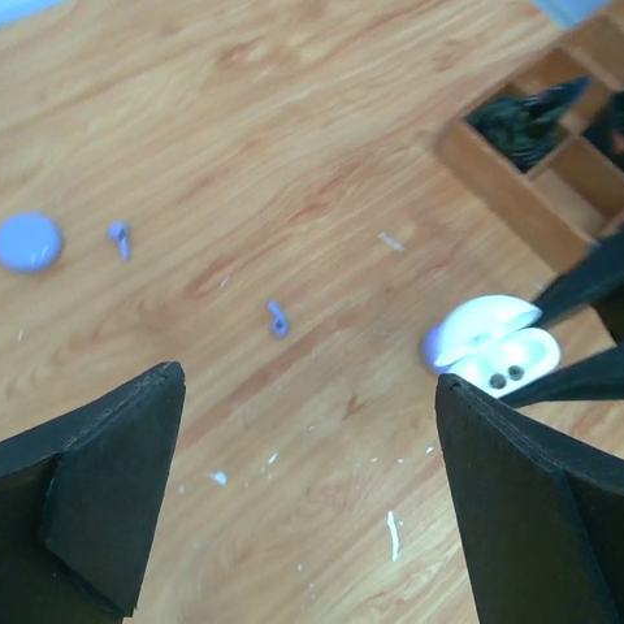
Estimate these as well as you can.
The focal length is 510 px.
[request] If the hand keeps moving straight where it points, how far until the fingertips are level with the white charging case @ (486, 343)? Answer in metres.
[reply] The white charging case @ (486, 343) is 0.049 m ahead.
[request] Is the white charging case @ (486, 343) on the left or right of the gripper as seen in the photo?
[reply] Right!
